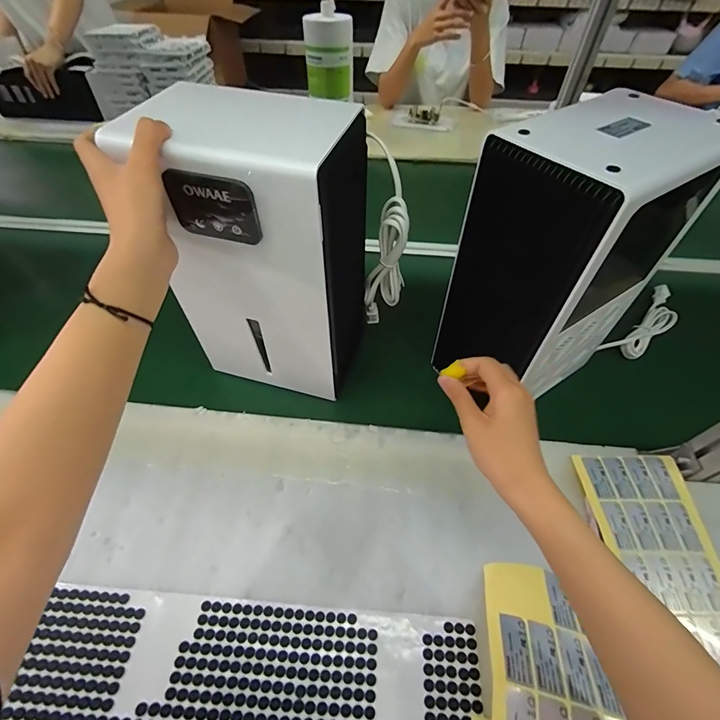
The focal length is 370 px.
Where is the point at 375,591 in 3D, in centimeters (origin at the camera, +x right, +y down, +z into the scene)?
(1.6, 24.8, 39.6)

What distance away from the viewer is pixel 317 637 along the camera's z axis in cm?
37.2

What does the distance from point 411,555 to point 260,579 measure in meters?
0.170

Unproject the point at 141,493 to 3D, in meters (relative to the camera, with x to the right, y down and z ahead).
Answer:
(-0.272, 0.166, 0.457)

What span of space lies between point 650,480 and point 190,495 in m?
0.566

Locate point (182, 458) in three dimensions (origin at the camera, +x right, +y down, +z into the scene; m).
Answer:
(-0.234, 0.130, 0.484)

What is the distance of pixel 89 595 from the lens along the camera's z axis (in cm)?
38.9

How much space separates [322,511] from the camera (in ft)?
1.449

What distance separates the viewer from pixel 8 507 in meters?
0.237

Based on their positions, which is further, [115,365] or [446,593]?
[446,593]

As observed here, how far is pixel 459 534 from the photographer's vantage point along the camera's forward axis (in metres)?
0.433

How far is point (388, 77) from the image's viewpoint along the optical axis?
3.886ft

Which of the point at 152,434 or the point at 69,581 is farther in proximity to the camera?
the point at 152,434

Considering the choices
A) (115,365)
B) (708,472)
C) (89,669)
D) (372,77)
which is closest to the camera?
(115,365)

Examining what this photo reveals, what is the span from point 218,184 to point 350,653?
45.2 cm

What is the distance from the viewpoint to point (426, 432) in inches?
19.92

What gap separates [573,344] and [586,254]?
0.590 ft

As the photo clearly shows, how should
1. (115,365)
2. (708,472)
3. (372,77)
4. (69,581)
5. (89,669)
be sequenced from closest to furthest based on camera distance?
(115,365) < (89,669) < (69,581) < (708,472) < (372,77)

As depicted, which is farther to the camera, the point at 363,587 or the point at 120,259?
the point at 363,587

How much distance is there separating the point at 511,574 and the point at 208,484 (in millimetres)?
366

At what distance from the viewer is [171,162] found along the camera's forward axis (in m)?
0.306

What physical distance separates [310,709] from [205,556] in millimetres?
180

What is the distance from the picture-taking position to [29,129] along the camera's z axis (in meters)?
1.147
